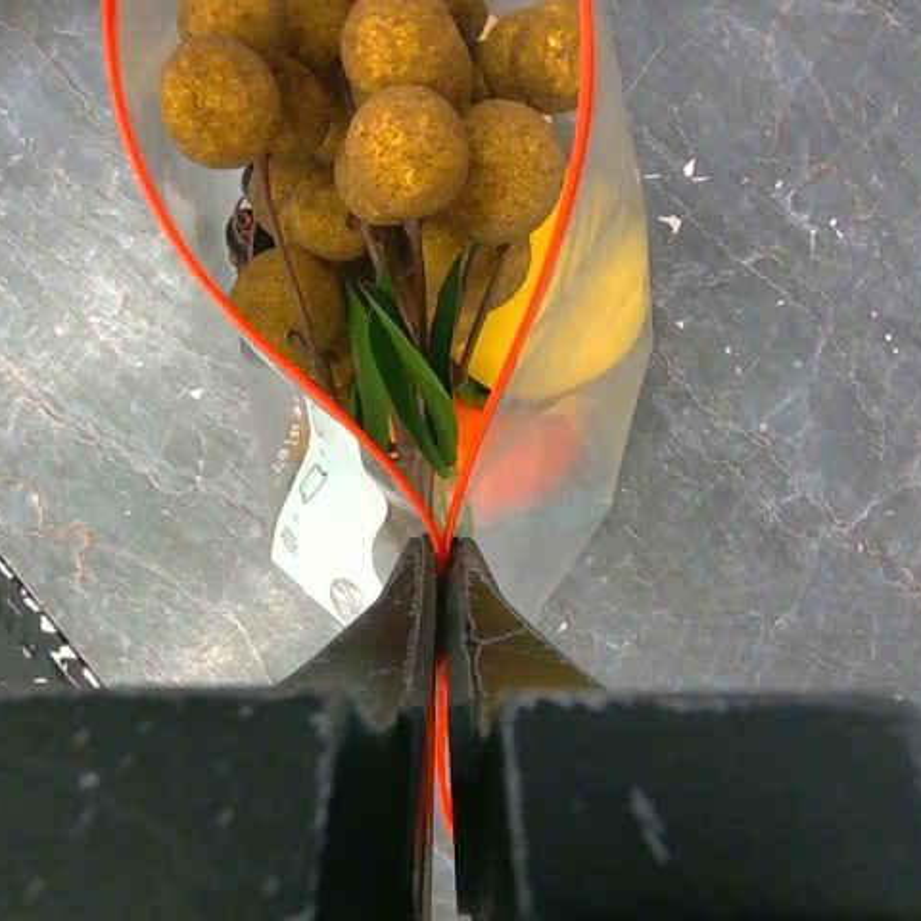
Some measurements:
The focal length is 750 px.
What's the distance to the yellow fruit @ (x=219, y=100) from the camera position?
[A] 22.2 inches
[B] 13.4 inches
[C] 4.8 inches
[D] 8.0 inches
C
The yellow fruit @ (x=219, y=100), relative to the gripper: left side or right side?
[A] left
[B] right
A
